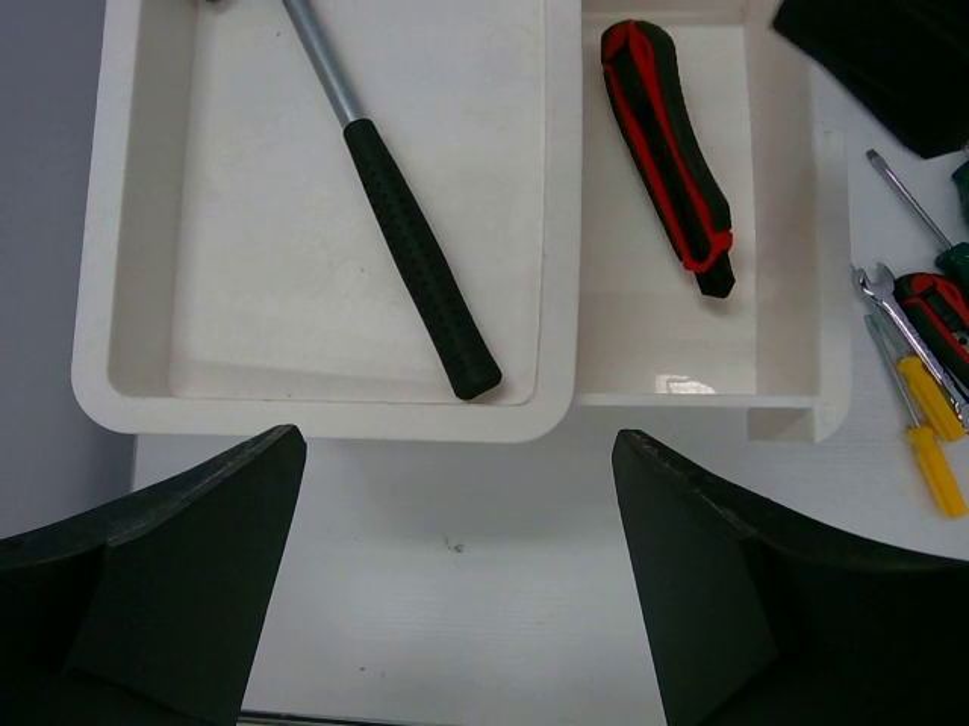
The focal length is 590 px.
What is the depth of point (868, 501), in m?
0.449
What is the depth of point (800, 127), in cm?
27.7
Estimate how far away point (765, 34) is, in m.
0.312
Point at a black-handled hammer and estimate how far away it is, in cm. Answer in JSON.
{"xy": [401, 227], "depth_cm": 24.4}
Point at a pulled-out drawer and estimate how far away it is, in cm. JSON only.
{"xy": [788, 227], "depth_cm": 28.8}
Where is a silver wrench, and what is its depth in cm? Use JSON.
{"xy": [877, 286], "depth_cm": 46.0}
